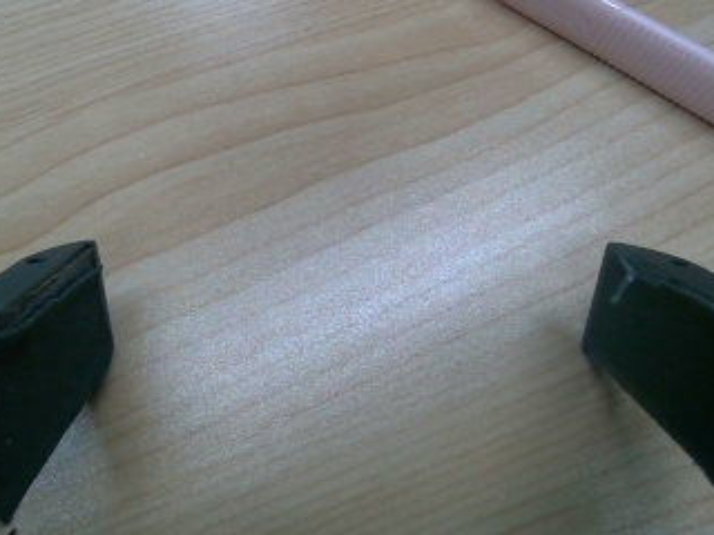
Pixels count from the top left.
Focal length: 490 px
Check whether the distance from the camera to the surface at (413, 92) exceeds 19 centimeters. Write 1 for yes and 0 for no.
0
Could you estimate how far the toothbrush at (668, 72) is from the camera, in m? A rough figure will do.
The toothbrush at (668, 72) sits about 0.13 meters away.
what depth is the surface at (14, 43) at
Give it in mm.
About 119 millimeters from the camera.
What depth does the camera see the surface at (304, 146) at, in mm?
115 millimeters from the camera.
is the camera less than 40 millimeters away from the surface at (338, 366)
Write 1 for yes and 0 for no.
0
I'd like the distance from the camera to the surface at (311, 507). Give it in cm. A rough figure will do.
Roughly 9 centimeters from the viewpoint.
